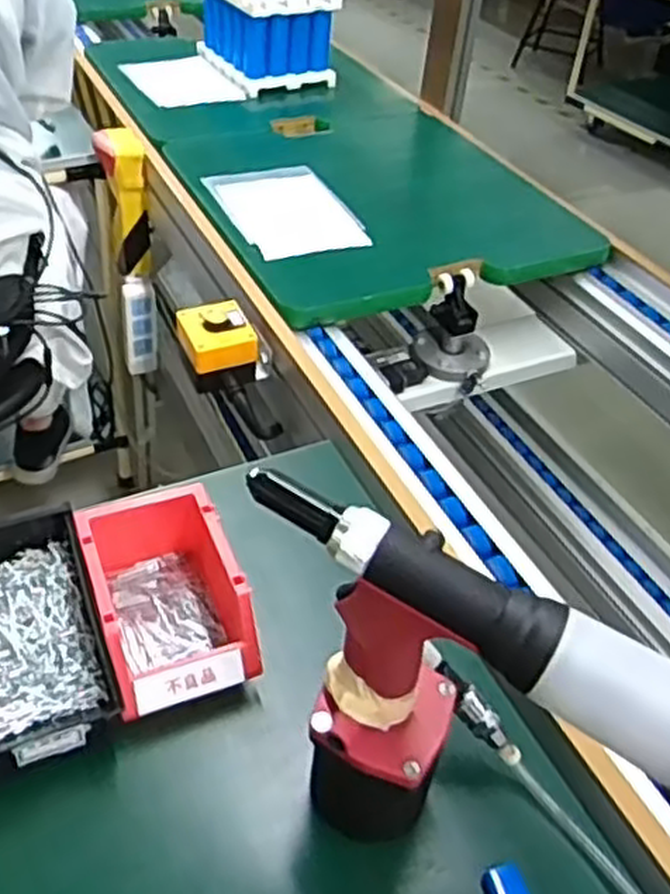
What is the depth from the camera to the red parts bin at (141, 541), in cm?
66.6
